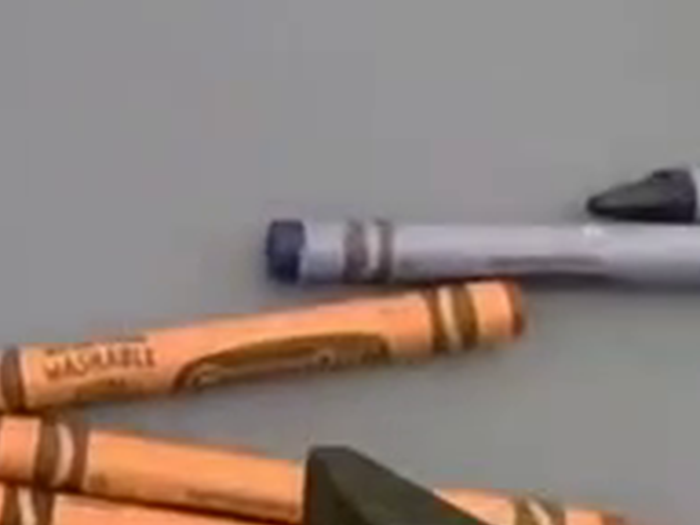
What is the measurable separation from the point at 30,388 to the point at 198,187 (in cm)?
3.9

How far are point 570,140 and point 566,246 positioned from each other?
0.019 metres

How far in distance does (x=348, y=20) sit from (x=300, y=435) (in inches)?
2.55

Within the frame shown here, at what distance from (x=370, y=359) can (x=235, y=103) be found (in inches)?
1.67

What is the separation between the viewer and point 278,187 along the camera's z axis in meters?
0.173

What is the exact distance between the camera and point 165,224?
0.547 feet

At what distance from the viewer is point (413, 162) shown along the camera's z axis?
18.0 centimetres

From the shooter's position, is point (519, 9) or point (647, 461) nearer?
point (647, 461)

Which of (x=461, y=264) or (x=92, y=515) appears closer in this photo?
(x=92, y=515)

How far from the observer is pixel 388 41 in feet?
0.611

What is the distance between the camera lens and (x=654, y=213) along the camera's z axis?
0.183 m

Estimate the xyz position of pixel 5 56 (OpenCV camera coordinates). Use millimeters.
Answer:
(-50, -31, 170)

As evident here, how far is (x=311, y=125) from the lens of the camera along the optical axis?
17.8 cm

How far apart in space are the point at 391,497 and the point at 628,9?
0.400ft

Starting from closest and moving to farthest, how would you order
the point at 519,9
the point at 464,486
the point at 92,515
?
the point at 92,515
the point at 464,486
the point at 519,9

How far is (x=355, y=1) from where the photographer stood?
0.615 ft

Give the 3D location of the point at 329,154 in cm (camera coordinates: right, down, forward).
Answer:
(-0.3, -1.5, 17.7)

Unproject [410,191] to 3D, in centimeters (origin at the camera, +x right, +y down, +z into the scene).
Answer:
(0.8, -1.0, 17.8)

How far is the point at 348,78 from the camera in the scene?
18.2cm

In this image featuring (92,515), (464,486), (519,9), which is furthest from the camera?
(519,9)

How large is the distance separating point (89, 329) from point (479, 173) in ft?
0.200

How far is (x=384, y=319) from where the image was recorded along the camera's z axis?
163mm
